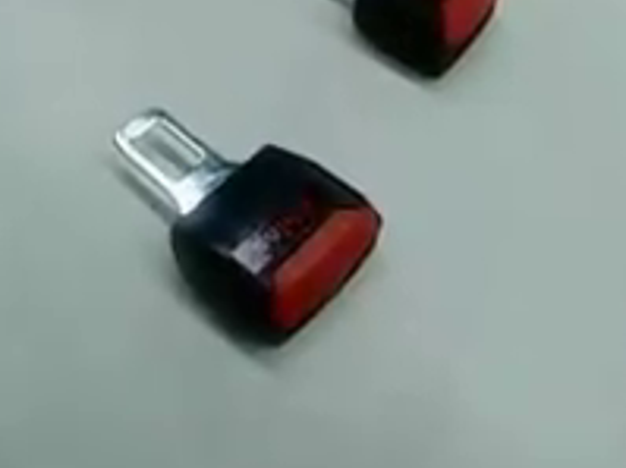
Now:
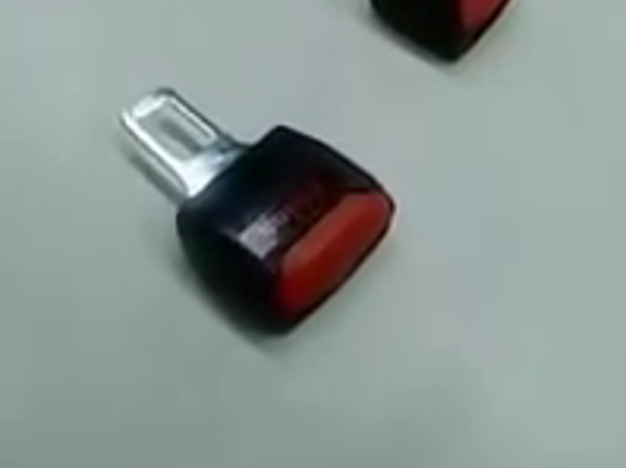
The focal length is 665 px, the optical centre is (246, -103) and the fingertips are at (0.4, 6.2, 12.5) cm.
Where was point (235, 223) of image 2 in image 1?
[228, 240]
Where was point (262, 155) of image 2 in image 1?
[252, 173]
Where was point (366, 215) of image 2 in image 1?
[355, 231]
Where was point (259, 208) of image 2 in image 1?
[251, 225]
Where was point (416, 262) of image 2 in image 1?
[404, 275]
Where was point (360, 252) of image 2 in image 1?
[349, 267]
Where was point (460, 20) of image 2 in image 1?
[443, 38]
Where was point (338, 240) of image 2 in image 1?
[328, 255]
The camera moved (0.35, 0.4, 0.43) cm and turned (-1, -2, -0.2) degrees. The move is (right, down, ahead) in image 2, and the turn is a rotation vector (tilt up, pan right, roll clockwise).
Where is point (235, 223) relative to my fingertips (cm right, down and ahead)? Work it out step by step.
In image 1: (228, 240)
Lens distortion: large, but it mostly cancels out here
With the camera's turn undone = (228, 240) rotated by (1, 2, 0.2) degrees = (250, 225)
Shift in x = 250 - 235 = 15 px
Pixels from centre = 250 - 246 = 4 px
Depth = (focal length * move right - pixels from centre * move ahead) / shift = (665 * 0.35 - 4 * 0.43) / 15 = (232.75 - 1.72) / 15 = 231.03 / 15 = 15.4 cm
Right of the camera ~ -0.3 cm
Down from the camera ~ 8.3 cm
Offset = (right, down, depth) - fingertips = (-0.3, 8.3, 15.4) - (0.4, 6.2, 12.5) = (-0.7, 2.1, 2.9) cm
Between the fingers? no
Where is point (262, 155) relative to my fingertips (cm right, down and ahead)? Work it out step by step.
In image 1: (252, 173)
Lens distortion: large, but it mostly cancels out here
With the camera's turn undone = (252, 173) rotated by (1, 2, 0.2) degrees = (274, 160)
Shift in x = 274 - 262 = 12 px
Pixels from centre = 274 - 246 = 28 px
Depth = (focal length * move right - pixels from centre * move ahead) / shift = (665 * 0.35 - 28 * 0.43) / 12 = (232.75 - 12.04) / 12 = 220.71 / 12 = 18.4 cm
Right of the camera ~ 0.5 cm
Down from the camera ~ 7.5 cm
Offset = (right, down, depth) - fingertips = (0.5, 7.5, 18.4) - (0.4, 6.2, 12.5) = (0.1, 1.3, 5.9) cm
Between the fingers? no
